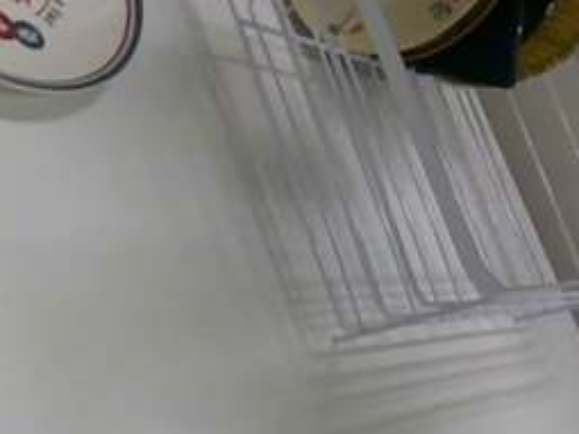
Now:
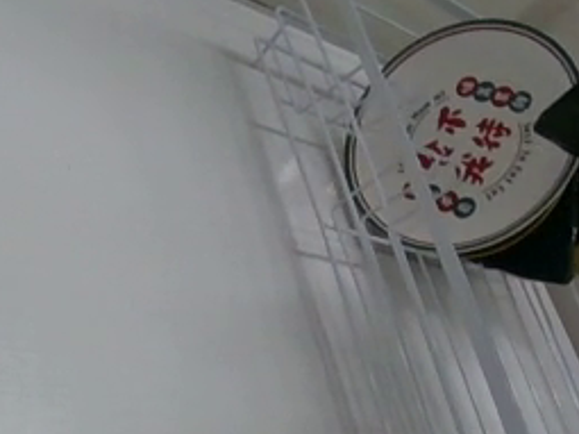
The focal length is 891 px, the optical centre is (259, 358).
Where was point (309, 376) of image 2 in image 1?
[231, 197]
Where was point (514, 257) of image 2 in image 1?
[452, 60]
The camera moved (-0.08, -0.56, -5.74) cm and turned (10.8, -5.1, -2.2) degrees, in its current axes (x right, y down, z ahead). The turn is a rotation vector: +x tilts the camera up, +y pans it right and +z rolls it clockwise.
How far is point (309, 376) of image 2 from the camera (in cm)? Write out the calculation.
Same point in image 1: (231, 197)
Lens distortion: small
Corrected for the turn = (231, 197) rotated by (-10.8, 5.1, 2.2) degrees = (313, 367)
Disparity in y = 367 − 376 = -9 px, too small to triangulate
Estimated depth ≈ 54.5 cm
